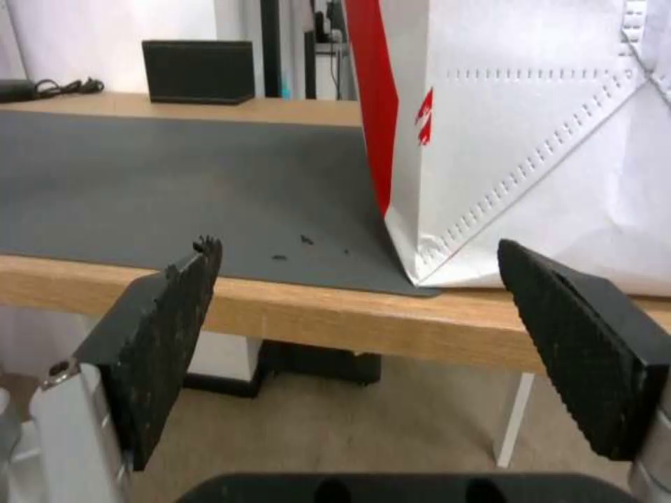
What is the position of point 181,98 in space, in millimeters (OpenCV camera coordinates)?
(-344, -254, 750)

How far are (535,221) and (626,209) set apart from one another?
5.0cm

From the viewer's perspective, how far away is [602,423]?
0.080 m

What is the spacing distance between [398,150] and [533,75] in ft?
0.274

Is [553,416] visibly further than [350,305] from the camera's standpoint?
Yes

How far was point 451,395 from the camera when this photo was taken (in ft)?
4.097

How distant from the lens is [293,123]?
2.039 feet

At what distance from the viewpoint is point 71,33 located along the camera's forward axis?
861mm

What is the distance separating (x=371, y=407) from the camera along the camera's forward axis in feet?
3.962

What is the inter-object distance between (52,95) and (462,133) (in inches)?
38.25

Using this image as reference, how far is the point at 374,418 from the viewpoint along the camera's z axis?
1.175 meters

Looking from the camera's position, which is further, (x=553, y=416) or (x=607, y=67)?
(x=553, y=416)

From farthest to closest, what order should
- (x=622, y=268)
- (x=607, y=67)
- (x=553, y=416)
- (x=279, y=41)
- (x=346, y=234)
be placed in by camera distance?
(x=553, y=416) > (x=279, y=41) > (x=346, y=234) > (x=622, y=268) > (x=607, y=67)

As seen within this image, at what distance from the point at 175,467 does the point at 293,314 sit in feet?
3.435

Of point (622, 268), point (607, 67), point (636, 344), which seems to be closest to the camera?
point (636, 344)

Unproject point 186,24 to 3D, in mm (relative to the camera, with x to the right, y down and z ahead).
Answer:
(-366, -415, 824)

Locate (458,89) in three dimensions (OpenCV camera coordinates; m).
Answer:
(0.071, -0.071, 0.198)

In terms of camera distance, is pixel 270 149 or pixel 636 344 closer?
pixel 636 344

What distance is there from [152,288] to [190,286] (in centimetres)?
1.3

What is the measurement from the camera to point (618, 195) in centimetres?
20.0

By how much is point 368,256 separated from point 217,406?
1.108 metres

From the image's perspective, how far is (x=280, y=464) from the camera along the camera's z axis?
105.0 cm

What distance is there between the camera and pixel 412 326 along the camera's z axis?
0.226 m
